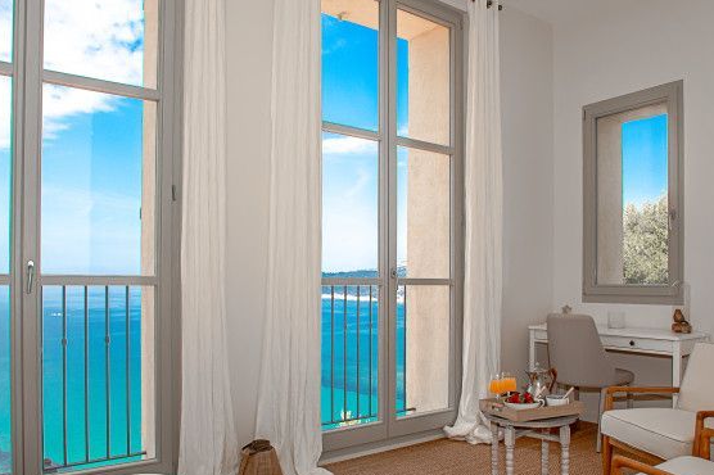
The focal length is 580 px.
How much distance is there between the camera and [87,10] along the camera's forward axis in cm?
308

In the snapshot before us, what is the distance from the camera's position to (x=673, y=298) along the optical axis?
4.24 meters

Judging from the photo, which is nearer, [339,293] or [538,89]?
[339,293]

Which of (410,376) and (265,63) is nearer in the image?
(265,63)

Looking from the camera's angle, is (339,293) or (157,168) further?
(339,293)

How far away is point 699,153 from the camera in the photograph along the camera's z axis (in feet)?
13.8

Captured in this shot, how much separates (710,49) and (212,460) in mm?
4278

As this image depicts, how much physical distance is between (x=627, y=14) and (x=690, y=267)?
207cm

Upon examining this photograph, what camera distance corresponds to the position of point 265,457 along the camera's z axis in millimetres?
2969

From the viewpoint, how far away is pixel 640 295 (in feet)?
14.6

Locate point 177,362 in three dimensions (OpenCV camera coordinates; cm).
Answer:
(-96, 68, 307)

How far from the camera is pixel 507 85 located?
4.86 metres

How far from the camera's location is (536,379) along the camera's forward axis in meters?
2.78

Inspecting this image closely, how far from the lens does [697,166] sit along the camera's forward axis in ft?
13.8

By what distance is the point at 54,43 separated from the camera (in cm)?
296

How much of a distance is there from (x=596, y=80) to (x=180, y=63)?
11.2 ft

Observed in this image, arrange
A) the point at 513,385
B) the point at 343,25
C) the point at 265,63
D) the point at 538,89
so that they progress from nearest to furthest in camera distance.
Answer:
the point at 513,385
the point at 265,63
the point at 343,25
the point at 538,89

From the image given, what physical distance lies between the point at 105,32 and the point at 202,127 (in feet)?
2.37

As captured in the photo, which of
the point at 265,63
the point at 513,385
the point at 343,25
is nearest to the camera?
the point at 513,385

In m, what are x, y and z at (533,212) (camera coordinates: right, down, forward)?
(1.50, -0.21, 4.96)

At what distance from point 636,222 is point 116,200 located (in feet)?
12.4

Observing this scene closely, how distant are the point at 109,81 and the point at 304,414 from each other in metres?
2.08

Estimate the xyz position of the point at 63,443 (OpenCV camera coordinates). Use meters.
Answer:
(-1.54, 1.08, 2.96)
